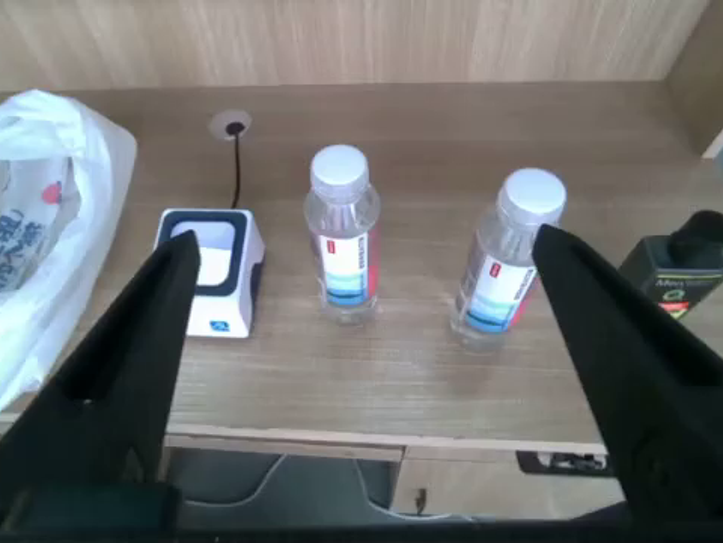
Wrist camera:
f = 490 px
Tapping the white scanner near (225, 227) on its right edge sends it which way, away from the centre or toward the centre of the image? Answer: away from the centre
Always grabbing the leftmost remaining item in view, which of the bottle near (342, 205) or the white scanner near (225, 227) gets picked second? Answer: the bottle
